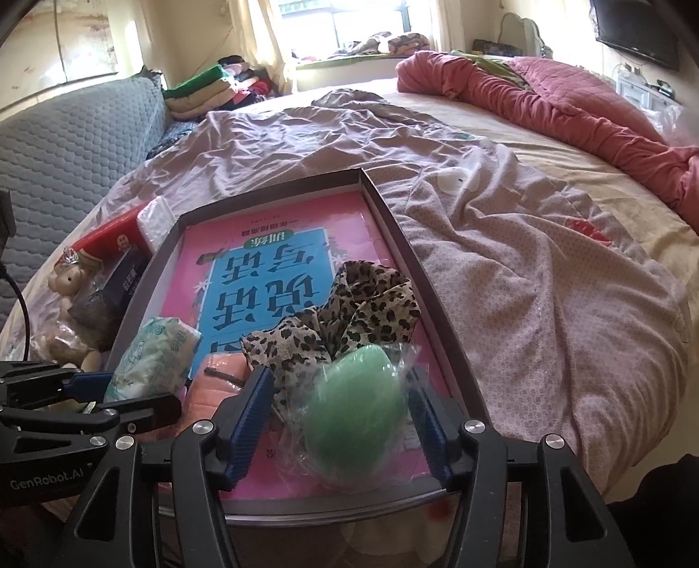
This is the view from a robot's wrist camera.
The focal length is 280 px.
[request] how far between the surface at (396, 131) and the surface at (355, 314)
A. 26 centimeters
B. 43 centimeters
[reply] B
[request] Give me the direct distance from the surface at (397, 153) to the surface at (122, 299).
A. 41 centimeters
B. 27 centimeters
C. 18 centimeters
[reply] A
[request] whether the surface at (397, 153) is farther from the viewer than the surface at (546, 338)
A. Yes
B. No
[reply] A
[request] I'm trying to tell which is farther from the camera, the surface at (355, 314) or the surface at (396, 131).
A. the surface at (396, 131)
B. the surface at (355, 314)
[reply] A
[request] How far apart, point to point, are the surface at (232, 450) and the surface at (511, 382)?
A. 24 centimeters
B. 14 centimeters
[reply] B
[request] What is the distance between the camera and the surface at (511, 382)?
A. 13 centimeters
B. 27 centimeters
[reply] A
